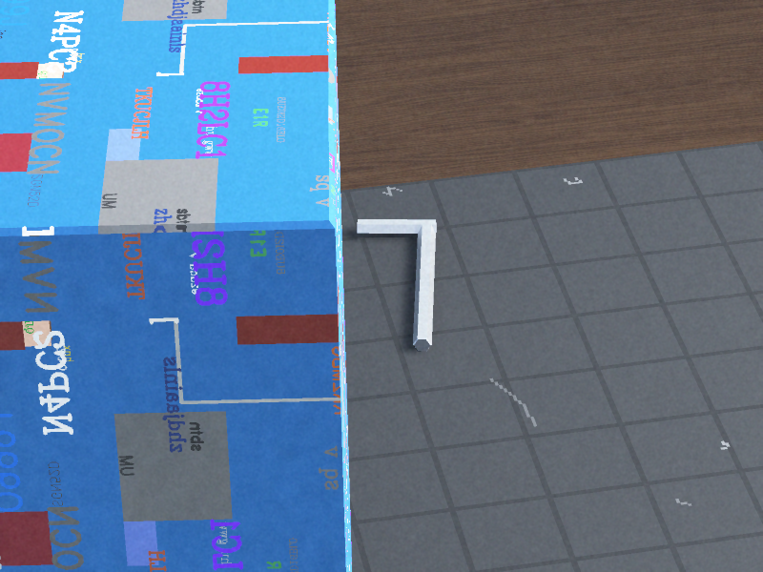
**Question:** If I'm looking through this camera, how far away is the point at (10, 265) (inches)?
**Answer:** 15.2 inches

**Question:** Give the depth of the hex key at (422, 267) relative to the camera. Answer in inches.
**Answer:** 27.4 inches

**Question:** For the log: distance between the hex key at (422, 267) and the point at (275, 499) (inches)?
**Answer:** 11.3 inches

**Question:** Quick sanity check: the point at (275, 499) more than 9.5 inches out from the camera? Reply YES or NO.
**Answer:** YES

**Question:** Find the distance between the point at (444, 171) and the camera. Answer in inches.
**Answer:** 84.6 inches

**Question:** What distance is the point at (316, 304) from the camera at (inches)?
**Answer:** 15.4 inches

